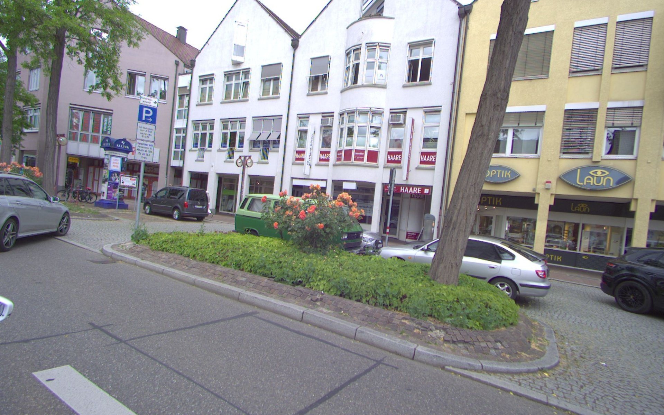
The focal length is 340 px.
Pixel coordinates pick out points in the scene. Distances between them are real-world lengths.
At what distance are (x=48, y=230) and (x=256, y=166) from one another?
15213 mm

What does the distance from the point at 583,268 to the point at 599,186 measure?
14.1ft

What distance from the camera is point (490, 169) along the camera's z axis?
19.3 feet

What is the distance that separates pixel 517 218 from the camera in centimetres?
1796

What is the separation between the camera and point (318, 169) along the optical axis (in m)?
20.7

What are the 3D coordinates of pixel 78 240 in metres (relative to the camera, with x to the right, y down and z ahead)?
(-6.88, 0.61, 9.19)

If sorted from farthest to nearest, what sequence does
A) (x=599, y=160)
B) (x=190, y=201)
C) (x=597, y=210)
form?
(x=190, y=201), (x=597, y=210), (x=599, y=160)

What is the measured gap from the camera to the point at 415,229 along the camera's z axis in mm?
20361

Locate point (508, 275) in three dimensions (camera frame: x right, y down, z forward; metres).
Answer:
(4.10, 1.32, 8.00)

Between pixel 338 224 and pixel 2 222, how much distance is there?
640cm

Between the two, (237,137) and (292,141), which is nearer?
(292,141)

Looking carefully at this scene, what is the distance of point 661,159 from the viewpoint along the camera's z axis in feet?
41.9

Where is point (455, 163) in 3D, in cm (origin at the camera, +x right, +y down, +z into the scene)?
(592, -251, 1654)

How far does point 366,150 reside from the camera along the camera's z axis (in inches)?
737

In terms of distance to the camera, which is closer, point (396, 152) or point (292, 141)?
point (396, 152)

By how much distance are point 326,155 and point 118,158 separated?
12575mm

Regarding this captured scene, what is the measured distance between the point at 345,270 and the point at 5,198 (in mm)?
6637

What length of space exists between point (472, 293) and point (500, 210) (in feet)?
46.6

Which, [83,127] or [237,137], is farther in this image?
[83,127]

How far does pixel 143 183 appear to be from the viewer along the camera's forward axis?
3250 cm

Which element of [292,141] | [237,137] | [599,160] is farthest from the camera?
[237,137]

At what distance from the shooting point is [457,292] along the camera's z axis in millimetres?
5430

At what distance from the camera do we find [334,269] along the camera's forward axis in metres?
5.83
